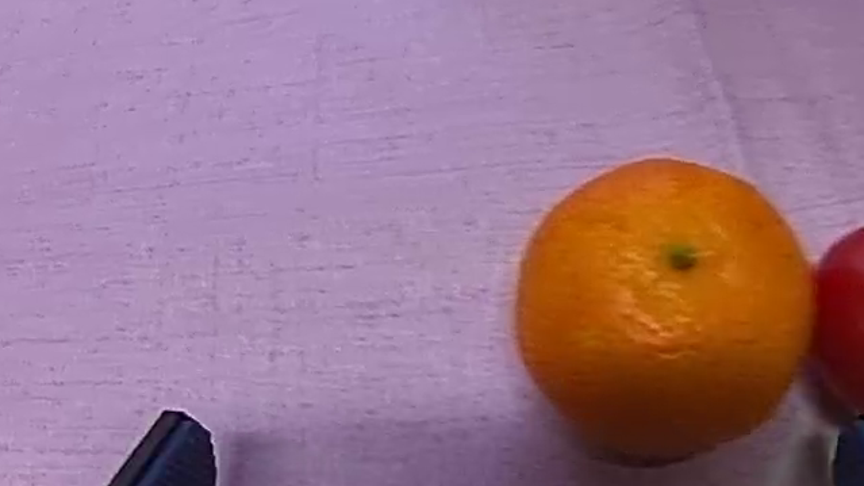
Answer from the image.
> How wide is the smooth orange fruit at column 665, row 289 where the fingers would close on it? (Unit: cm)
4.2 cm
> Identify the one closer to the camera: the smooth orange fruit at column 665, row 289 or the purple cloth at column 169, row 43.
the smooth orange fruit
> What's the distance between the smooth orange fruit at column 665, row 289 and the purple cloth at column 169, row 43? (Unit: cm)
12.5 cm
